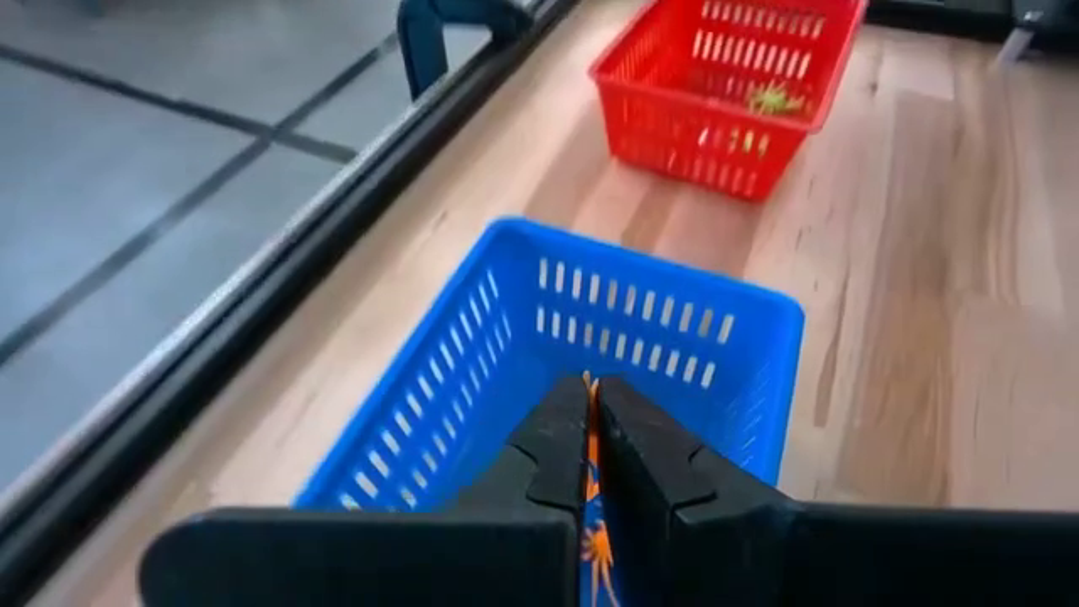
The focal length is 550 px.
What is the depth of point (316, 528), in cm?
3.4
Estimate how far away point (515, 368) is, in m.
0.227
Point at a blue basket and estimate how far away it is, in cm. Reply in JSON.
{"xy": [560, 304], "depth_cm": 21.9}
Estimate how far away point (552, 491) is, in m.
0.062
